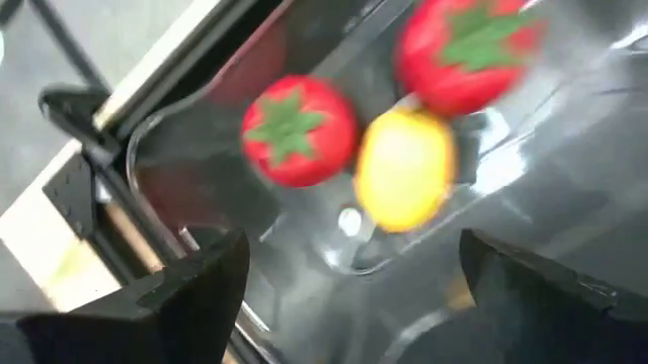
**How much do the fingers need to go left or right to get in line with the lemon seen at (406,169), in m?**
0.034 m to the right.

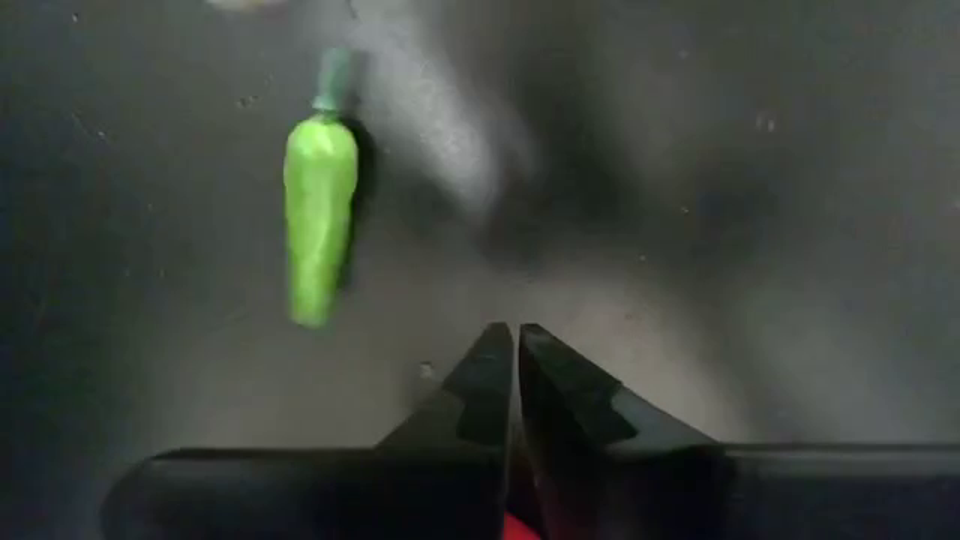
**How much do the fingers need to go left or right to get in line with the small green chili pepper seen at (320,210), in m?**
0.048 m to the left.

